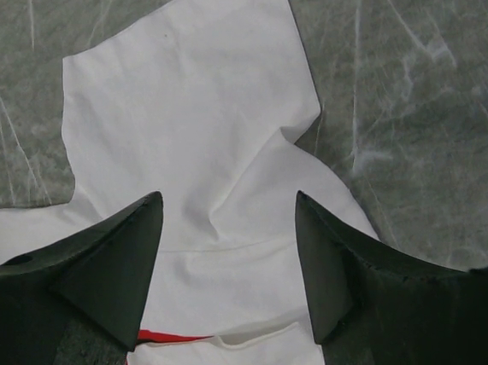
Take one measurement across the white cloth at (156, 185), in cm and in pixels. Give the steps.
Real size ≈ 25.2 cm
Edges: (83, 53), (238, 333)
Apparent size = √((238 - 83)² + (333 - 53)²) = 320 px
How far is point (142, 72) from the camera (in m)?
0.248
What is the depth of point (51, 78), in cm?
28.2
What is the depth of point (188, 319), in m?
0.279
